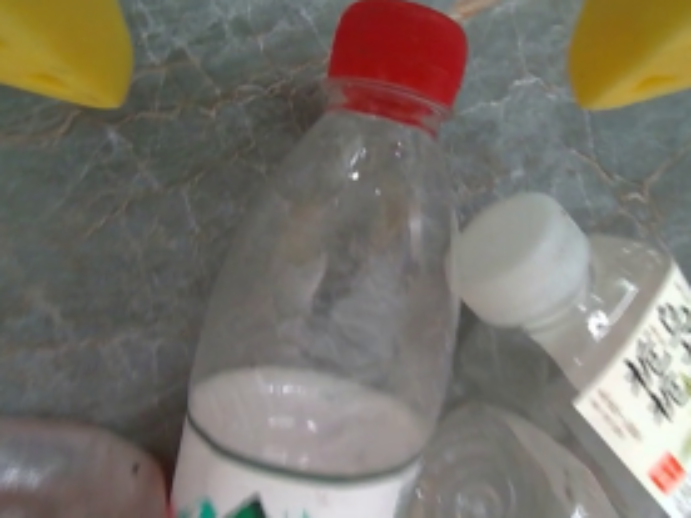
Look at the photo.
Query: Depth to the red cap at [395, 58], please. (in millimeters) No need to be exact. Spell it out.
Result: one hundred eleven millimetres
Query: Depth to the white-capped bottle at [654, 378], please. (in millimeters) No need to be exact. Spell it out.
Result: one hundred fifty-six millimetres
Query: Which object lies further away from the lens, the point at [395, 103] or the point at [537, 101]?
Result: the point at [537, 101]
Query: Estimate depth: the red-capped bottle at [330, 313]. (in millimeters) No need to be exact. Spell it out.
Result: one hundred thirteen millimetres
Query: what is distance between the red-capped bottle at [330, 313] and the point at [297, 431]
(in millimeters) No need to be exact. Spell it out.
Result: twenty-six millimetres
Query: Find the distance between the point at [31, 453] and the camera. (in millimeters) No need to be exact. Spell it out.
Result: one hundred twenty-four millimetres
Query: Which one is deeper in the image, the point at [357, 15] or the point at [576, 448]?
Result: the point at [576, 448]
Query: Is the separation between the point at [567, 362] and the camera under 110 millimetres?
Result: no
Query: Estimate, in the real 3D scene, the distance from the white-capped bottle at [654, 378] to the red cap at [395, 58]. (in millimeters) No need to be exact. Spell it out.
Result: one hundred twenty-five millimetres
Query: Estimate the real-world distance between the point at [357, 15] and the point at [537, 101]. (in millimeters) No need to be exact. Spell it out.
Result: ninety-two millimetres
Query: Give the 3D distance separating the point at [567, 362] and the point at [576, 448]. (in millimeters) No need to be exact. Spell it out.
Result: thirty-one millimetres
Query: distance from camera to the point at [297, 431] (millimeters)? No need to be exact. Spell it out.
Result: one hundred eight millimetres
